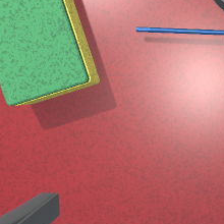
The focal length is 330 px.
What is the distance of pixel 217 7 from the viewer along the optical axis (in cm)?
23.9

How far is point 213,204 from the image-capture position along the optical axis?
0.811 feet

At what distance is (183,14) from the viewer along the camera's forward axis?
0.25m

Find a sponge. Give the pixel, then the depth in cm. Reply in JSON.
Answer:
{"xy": [31, 28], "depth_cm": 24.5}

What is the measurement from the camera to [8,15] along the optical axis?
24.8 centimetres

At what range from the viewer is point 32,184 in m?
0.28

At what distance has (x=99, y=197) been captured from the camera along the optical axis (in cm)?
27.1

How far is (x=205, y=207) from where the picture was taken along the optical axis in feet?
0.82
